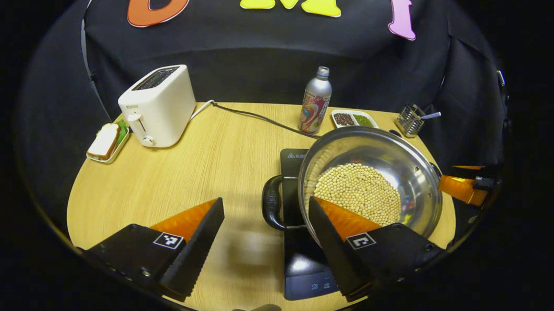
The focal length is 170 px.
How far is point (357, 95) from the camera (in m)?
0.625
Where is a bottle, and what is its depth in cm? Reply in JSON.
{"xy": [319, 87], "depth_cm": 32.7}
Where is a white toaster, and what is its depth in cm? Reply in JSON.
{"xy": [157, 102], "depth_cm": 26.6}
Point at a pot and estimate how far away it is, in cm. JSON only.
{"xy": [358, 144], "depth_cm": 27.1}
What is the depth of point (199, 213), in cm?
10.9
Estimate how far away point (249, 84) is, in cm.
56.4
